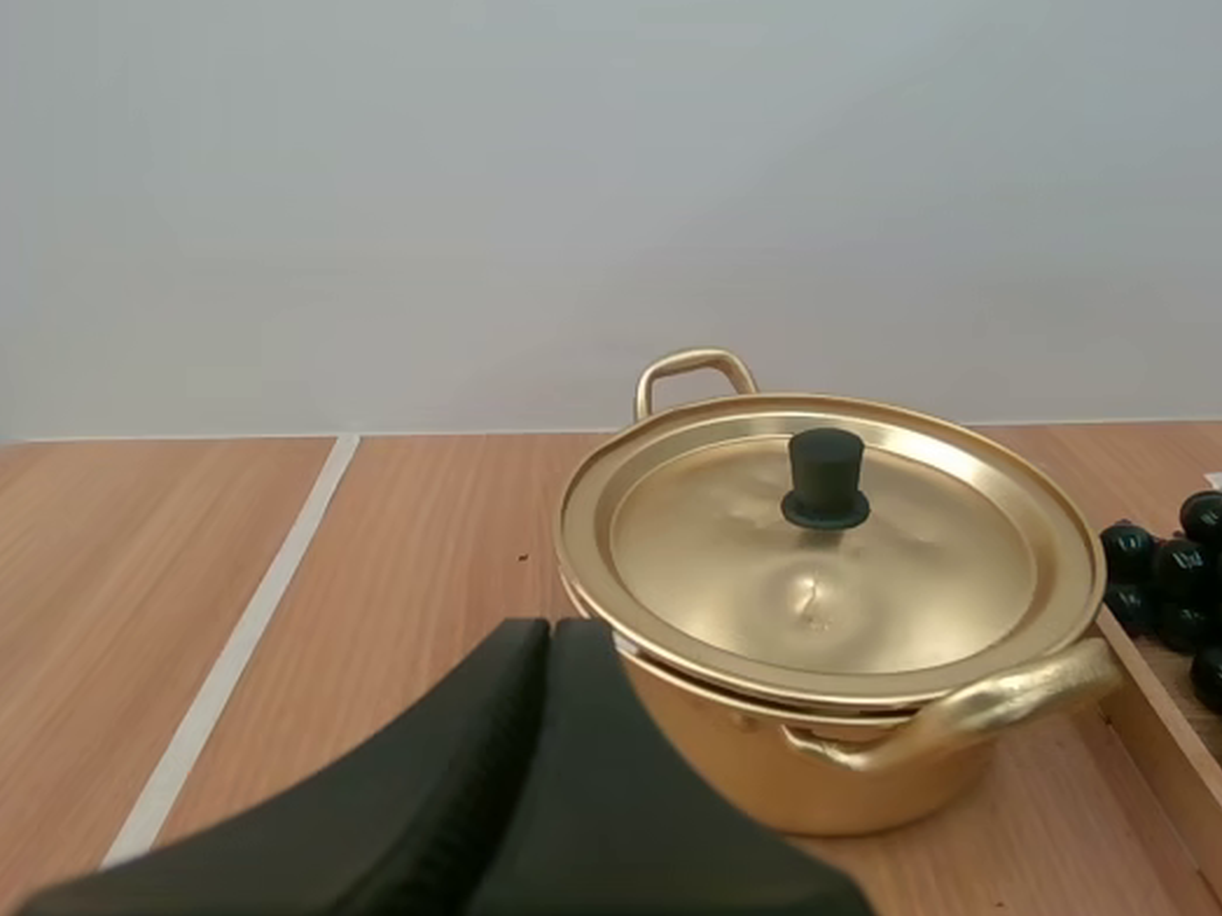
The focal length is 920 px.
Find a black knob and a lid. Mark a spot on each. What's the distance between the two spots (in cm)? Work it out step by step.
Black knob: pixel (825, 498), depth ≈ 28.3 cm
Lid: pixel (825, 552), depth ≈ 27.5 cm
Difference in the image plane ≈ 1.6 cm
Depth difference = 28.3 − 27.5 = 0.8 cm
Straight-line distance = √(difference in the image plane² + depth difference²) = √(1.6² + 0.8²) = 1.8 cm
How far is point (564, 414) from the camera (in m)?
0.50
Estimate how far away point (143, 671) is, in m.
0.34
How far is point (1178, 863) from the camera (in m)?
0.26
